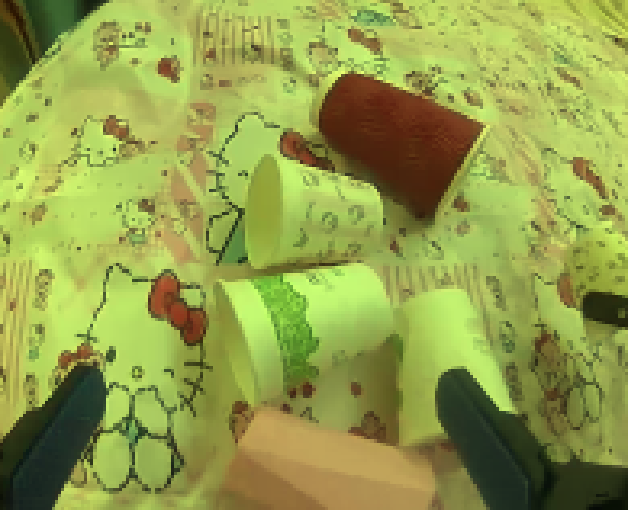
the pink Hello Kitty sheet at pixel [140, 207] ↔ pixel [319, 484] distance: 20.4 cm
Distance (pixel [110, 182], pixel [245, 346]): 17.0 cm
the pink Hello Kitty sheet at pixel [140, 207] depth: 24.5 cm
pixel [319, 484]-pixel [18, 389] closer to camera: pixel [319, 484]
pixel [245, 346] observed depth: 17.0 cm
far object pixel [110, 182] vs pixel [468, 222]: pixel [468, 222]
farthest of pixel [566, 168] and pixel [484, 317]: pixel [566, 168]
